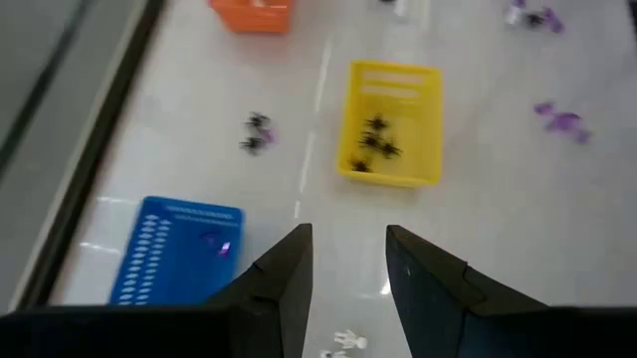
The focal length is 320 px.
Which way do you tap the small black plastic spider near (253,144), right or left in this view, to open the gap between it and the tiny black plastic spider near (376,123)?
left

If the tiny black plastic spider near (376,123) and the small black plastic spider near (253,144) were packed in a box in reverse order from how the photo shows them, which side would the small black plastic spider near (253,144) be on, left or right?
right

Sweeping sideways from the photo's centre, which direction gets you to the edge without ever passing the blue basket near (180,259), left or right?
right

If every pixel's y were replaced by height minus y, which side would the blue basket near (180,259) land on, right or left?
left

